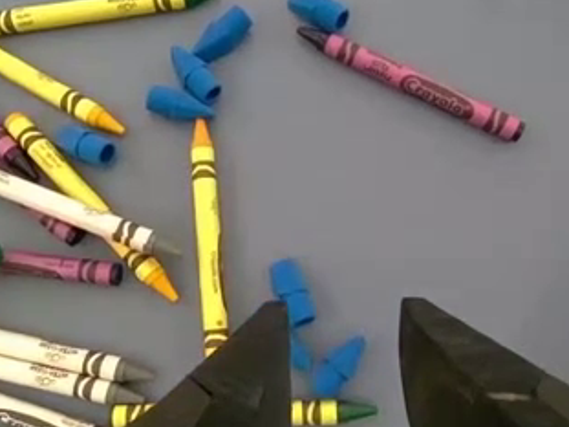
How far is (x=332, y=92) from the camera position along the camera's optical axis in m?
0.227

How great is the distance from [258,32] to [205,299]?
0.342 feet

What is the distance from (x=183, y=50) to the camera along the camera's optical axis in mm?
225

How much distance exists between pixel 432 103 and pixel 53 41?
5.78 inches

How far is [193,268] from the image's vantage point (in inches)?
8.48

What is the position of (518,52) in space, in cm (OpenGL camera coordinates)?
(9.0, 6.2, -23.0)

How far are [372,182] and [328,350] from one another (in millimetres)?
63

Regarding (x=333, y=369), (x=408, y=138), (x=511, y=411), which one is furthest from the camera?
(x=408, y=138)

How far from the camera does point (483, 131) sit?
224mm

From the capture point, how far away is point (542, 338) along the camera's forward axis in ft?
0.689

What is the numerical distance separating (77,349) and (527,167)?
176mm

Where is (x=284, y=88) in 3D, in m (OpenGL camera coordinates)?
(0.000, 0.047, -0.228)

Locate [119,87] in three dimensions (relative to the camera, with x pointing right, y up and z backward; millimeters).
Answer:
(-63, 48, -228)

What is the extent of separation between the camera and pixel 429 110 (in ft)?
0.741

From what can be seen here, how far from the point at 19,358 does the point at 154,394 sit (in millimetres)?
49

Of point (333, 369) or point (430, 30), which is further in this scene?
point (430, 30)

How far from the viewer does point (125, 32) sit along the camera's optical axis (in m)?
0.232

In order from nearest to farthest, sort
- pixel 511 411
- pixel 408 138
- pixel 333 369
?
pixel 511 411, pixel 333 369, pixel 408 138

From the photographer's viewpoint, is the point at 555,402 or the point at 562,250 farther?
the point at 562,250

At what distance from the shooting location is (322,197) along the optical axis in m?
0.220

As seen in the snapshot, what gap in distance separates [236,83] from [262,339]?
159 mm

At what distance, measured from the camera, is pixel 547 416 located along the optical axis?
2.51 inches
